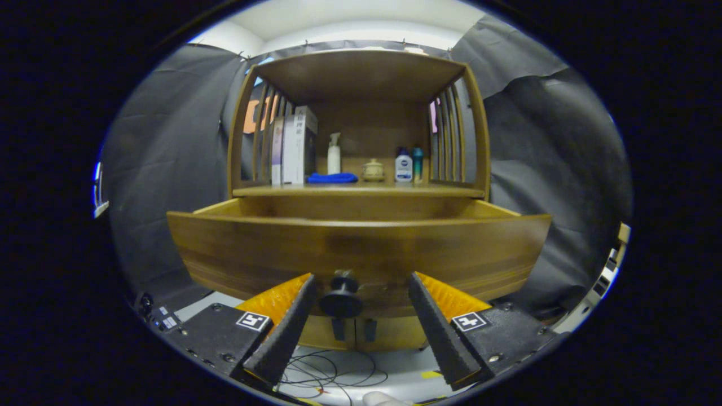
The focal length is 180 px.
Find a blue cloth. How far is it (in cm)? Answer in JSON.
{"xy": [331, 178], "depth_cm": 51.0}
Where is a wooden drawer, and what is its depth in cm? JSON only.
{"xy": [361, 248], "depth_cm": 14.6}
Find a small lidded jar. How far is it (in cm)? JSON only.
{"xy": [373, 170], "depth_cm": 57.2}
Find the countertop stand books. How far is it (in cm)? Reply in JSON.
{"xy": [293, 146], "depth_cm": 46.9}
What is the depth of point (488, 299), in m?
0.17
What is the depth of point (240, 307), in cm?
7.0
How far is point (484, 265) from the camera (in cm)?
15.5
